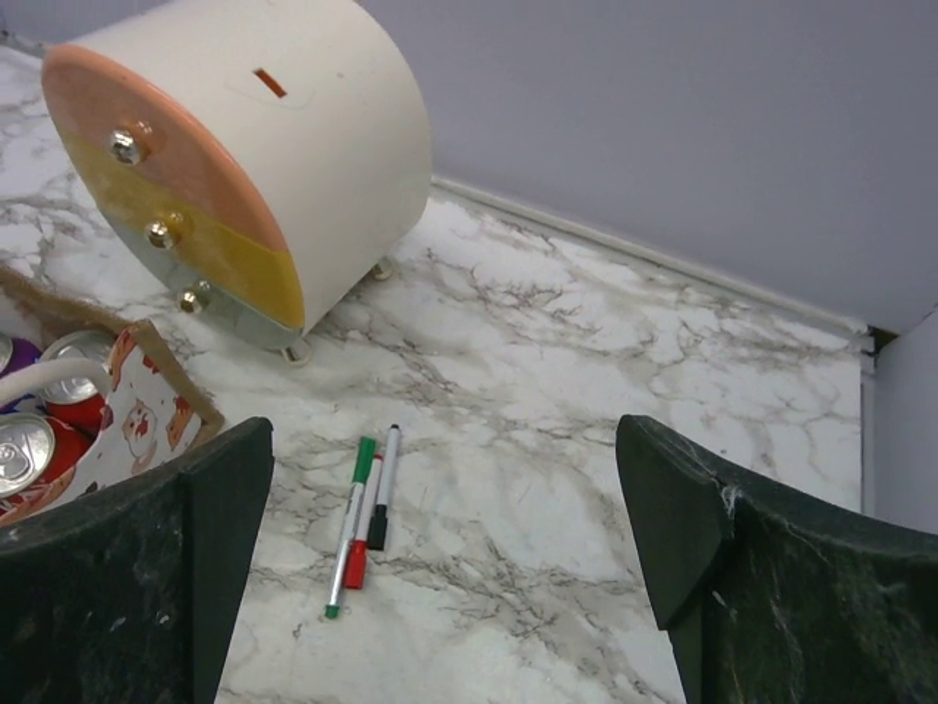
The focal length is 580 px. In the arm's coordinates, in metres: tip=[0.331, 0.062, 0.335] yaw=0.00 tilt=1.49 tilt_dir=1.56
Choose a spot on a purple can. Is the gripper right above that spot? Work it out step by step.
Purple can: at (18, 352)
Where the gripper would land: (412, 637)
Gap right in the image ~ -0.267 m
Gap up in the image ~ 0.150 m
Image right, in the arm's axes = (cos(yaw), sin(yaw)) = (cos(0.00), sin(0.00)) = (1.000, 0.000)
Image up, in the arm's axes = (-sin(yaw), cos(yaw)) = (0.000, 1.000)
Move = gap right * image right + gap up * image up = -0.267 * (1.000, 0.000) + 0.150 * (0.000, 1.000) = (-0.267, 0.150) m
New position = tip + move = (0.331, 0.062) + (-0.267, 0.150) = (0.064, 0.212) m
Distance to move = sqrt((-0.267)**2 + 0.150**2) = 0.306 m
Lined up (within 0.02 m)? 0.306 >= 0.02, so no
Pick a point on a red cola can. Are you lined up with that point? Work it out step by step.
Red cola can: at (40, 448)
Where the gripper would land: (412, 637)
Gap right in the image ~ -0.229 m
Gap up in the image ~ 0.084 m
Image right, in the arm's axes = (cos(yaw), sin(yaw)) = (cos(0.00), sin(0.00)) = (1.000, 0.000)
Image up, in the arm's axes = (-sin(yaw), cos(yaw)) = (0.000, 1.000)
Move = gap right * image right + gap up * image up = -0.229 * (1.000, 0.000) + 0.084 * (0.000, 1.000) = (-0.229, 0.084) m
New position = tip + move = (0.331, 0.062) + (-0.229, 0.084) = (0.102, 0.146) m
Distance to move = sqrt((-0.229)**2 + 0.084**2) = 0.244 m
Lined up (within 0.02 m)? 0.244 >= 0.02, so no
